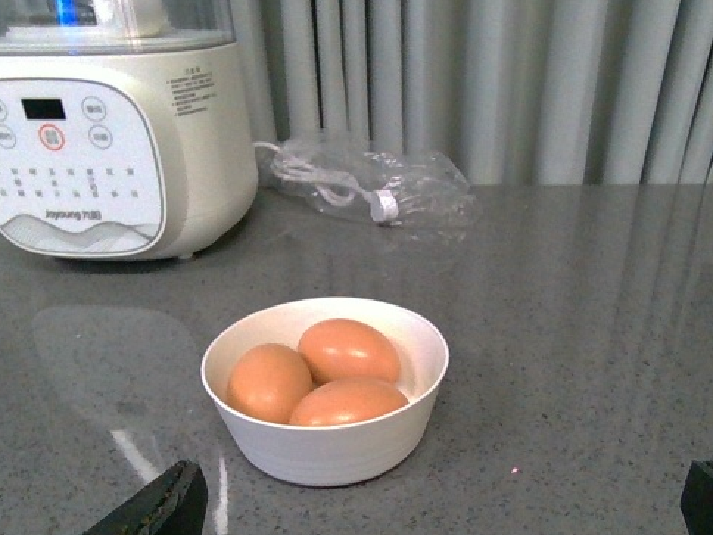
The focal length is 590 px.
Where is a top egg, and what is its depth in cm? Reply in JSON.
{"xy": [336, 347], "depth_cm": 30.2}
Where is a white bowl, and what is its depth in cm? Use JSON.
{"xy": [352, 453], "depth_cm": 24.9}
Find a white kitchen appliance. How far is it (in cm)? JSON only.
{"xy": [100, 109], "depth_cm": 40.3}
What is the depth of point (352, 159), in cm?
61.0
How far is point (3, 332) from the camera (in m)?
0.406
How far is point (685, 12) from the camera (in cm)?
61.7
